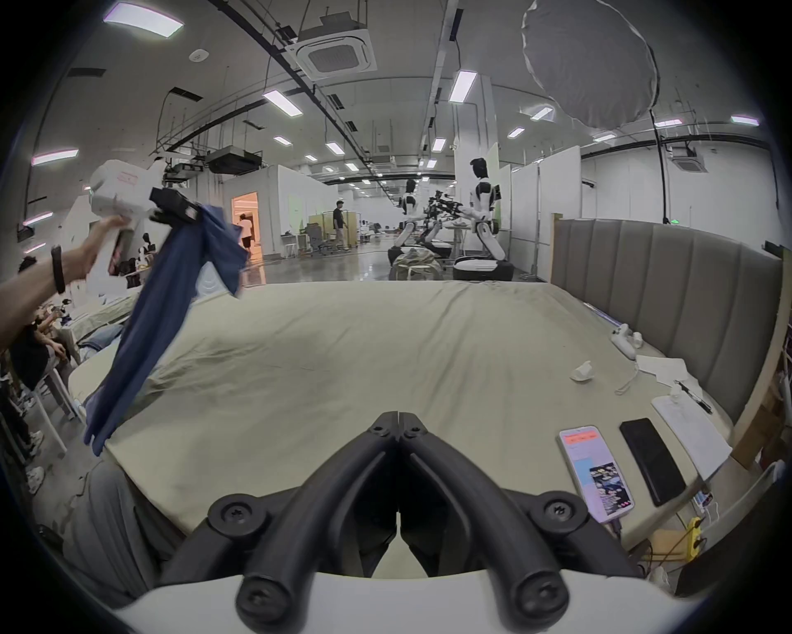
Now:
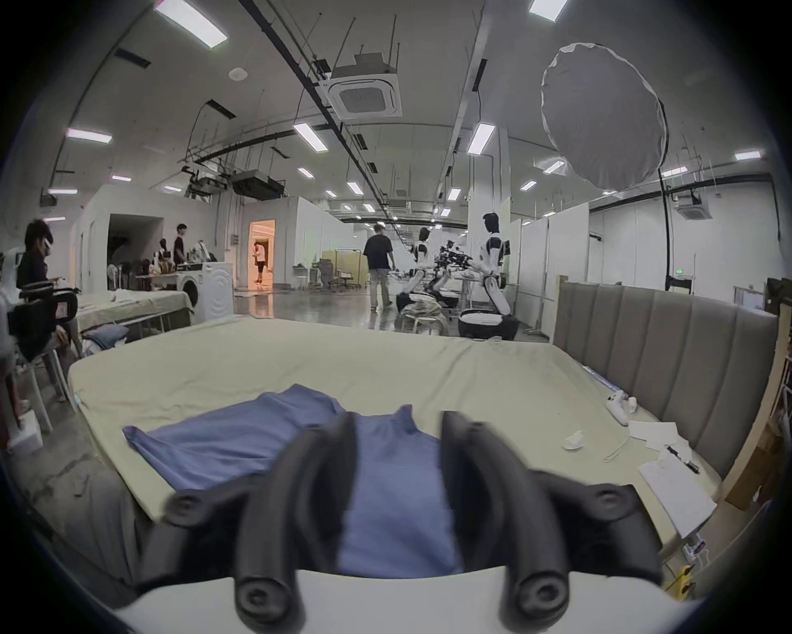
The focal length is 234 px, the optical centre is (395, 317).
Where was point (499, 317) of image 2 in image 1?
[494, 263]
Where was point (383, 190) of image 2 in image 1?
[364, 148]
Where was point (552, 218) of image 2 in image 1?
[542, 164]
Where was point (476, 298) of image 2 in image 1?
[469, 247]
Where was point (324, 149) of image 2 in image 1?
[299, 113]
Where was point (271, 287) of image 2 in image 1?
[261, 259]
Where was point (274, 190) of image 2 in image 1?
[251, 163]
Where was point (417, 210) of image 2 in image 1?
[402, 164]
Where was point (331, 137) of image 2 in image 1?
[304, 100]
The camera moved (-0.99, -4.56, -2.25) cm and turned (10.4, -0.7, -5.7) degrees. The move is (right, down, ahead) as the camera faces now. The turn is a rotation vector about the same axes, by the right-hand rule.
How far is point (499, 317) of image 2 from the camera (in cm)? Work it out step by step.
Match in image 1: (494, 263)
Lens distortion: small
Without the rotation = (494, 263) rotated by (-10.4, 0.7, 5.7) degrees = (498, 316)
Parallax in x = 498 - 499 = -1 px, too small to triangulate
Depth by eye ≈ 252.9 cm
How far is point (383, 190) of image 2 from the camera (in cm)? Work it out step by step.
Match in image 1: (364, 148)
Lens distortion: too large to triangulate
Depth by eye ≈ 831.2 cm
